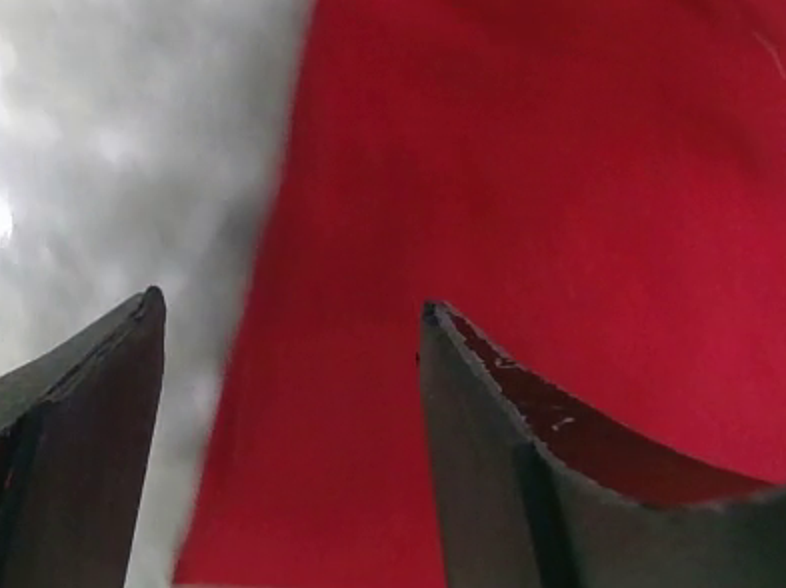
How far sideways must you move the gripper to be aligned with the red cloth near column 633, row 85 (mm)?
right by 98 millimeters

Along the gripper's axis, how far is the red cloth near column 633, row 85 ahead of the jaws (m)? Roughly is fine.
0.10 meters

